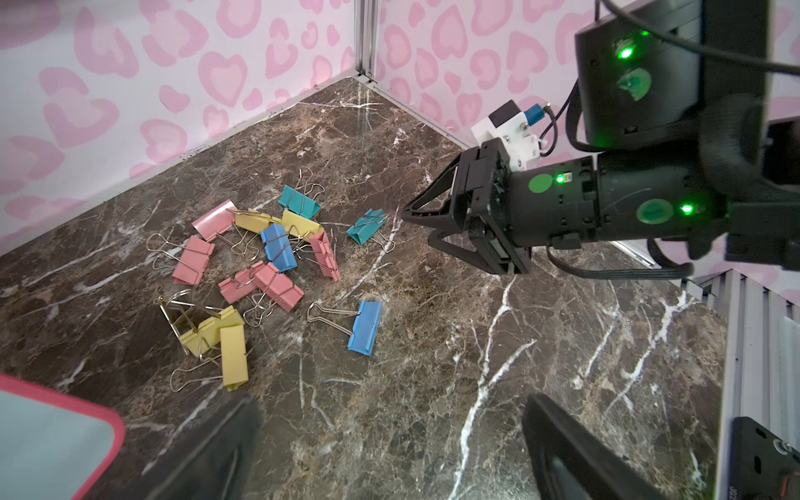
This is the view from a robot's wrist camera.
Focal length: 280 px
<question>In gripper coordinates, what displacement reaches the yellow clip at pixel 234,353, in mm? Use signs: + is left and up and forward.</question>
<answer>(146, -111, 130)</answer>
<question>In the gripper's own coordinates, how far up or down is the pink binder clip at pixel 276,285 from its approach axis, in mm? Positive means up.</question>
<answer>-77</answer>
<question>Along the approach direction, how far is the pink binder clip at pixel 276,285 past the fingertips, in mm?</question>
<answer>183</answer>
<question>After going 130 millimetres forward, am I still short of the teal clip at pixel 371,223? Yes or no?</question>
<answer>Yes.</answer>
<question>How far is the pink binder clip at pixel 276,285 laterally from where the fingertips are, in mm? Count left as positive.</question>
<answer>120</answer>
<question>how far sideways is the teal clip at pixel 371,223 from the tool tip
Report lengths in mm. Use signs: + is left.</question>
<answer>26</answer>
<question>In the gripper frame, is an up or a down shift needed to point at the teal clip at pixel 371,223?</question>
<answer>down</answer>
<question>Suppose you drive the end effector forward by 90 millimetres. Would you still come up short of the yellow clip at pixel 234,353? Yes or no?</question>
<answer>Yes.</answer>
